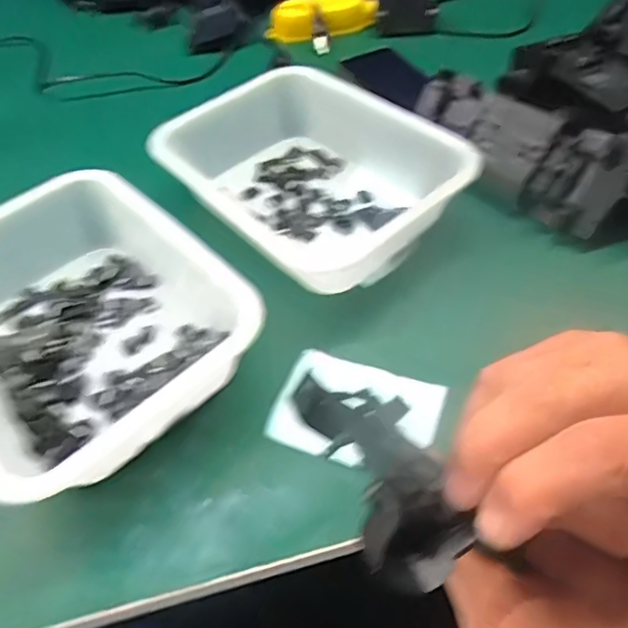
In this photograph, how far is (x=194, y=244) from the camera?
36.9 centimetres

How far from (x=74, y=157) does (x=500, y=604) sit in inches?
24.89

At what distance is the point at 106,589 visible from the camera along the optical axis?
11.46 inches

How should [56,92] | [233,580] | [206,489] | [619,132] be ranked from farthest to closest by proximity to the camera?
[56,92]
[619,132]
[206,489]
[233,580]

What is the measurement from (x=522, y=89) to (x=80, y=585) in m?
0.51

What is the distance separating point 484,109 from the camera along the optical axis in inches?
17.55

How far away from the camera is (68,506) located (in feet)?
1.06

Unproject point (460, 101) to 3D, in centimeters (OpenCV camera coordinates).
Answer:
(13.0, -18.9, 46.3)

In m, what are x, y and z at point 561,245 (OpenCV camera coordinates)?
(0.201, -0.056, 0.424)

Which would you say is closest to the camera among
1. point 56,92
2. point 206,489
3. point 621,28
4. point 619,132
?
point 206,489

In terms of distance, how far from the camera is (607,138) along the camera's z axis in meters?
0.41

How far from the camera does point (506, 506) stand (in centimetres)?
15.6

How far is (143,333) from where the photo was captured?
0.40 m

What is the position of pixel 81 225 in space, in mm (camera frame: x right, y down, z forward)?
(-202, -77, 451)

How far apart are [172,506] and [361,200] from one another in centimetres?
30.6

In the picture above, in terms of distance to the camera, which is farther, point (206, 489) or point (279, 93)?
point (279, 93)

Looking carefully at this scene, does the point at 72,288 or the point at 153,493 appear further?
the point at 72,288

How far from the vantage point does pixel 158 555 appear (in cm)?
30.0

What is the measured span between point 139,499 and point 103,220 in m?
0.25

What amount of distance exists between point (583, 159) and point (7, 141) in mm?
605

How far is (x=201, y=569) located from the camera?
11.58 inches

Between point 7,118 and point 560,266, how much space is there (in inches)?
24.64
